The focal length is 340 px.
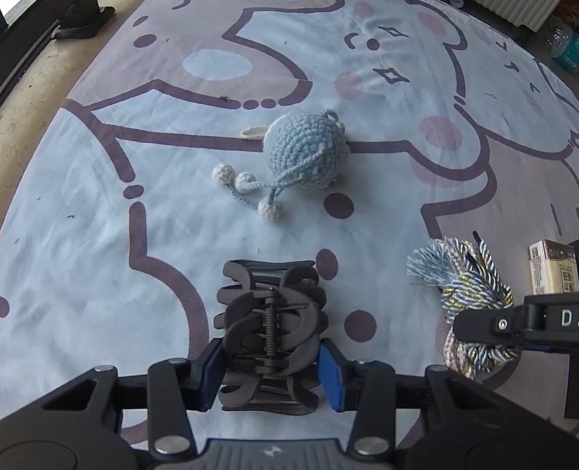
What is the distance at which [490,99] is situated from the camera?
0.332 m

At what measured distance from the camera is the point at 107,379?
0.079 metres

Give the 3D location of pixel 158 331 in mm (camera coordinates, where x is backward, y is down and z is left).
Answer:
(-190, 58, 80)

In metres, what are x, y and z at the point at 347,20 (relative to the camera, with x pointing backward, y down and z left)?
(-0.340, -0.257, -0.071)

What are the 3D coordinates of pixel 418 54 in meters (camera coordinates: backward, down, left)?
(-0.335, -0.213, -0.151)

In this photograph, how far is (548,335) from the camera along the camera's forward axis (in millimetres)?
106

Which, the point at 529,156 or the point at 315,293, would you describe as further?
the point at 529,156

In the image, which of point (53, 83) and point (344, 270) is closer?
point (344, 270)

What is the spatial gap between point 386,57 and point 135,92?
0.834ft

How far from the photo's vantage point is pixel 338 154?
0.678 ft

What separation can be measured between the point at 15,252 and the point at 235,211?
17.7 cm

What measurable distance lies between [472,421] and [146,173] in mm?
242

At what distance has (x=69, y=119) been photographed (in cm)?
25.0

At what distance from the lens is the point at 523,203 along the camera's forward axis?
10.89 inches

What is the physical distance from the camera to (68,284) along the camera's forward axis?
193 millimetres

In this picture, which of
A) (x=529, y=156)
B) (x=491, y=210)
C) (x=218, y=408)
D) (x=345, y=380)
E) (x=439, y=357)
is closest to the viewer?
(x=345, y=380)

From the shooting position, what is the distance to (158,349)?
0.611 ft

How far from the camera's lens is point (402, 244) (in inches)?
9.23

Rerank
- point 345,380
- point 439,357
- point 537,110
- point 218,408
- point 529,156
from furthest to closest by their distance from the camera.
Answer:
point 537,110 → point 529,156 → point 439,357 → point 218,408 → point 345,380

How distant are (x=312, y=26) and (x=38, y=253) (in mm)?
345

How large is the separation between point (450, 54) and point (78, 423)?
1.572ft

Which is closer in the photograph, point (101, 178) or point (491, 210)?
point (101, 178)

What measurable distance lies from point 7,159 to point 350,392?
40.8 cm
